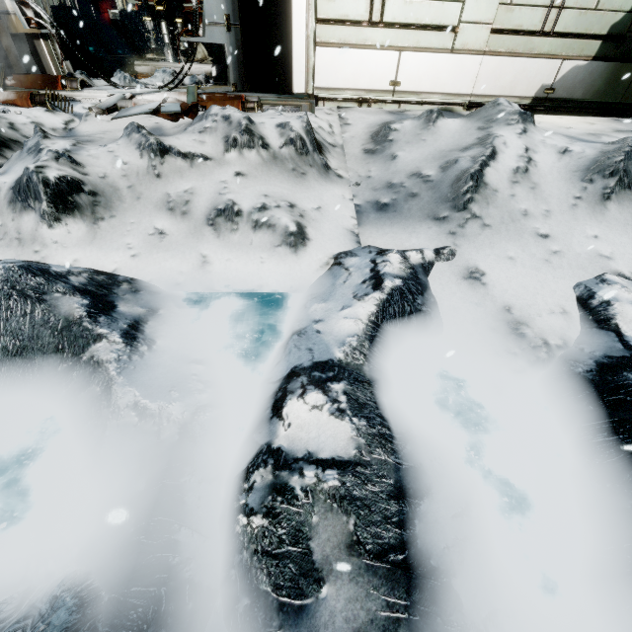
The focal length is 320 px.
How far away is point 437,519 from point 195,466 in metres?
1.67

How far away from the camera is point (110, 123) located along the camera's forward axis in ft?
19.4

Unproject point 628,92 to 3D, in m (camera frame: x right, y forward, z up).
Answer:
(7.27, 7.35, 5.20)

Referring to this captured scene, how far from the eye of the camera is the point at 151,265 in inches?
150

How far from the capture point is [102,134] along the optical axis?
5.34 meters

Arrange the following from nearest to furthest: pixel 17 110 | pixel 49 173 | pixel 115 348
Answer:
pixel 115 348
pixel 49 173
pixel 17 110

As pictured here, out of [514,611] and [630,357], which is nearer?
[514,611]

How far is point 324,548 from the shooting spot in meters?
1.70

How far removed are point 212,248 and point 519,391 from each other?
12.0 feet

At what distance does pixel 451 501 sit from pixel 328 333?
160 centimetres

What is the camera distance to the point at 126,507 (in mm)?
2070

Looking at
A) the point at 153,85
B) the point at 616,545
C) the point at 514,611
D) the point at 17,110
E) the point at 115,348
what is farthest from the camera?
the point at 153,85

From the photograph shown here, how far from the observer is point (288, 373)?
8.62 ft

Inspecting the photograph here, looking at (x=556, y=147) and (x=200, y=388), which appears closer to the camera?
(x=200, y=388)

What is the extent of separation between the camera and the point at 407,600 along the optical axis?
64.1 inches

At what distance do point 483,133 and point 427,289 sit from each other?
3.57 meters

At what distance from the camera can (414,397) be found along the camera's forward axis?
288 cm

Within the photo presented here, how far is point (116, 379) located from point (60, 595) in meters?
1.38

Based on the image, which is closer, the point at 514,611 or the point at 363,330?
the point at 514,611

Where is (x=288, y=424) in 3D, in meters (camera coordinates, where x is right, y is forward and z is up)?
(-0.19, 2.21, -0.76)

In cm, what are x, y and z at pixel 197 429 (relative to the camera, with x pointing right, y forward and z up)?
(-91, 244, -87)

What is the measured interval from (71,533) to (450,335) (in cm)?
346

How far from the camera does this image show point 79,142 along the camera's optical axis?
4570mm
